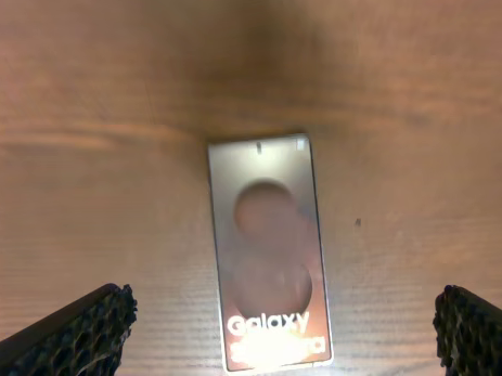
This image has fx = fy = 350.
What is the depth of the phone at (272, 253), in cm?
25.2
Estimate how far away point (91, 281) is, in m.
0.25
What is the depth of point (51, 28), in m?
0.26
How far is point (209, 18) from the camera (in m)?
0.27
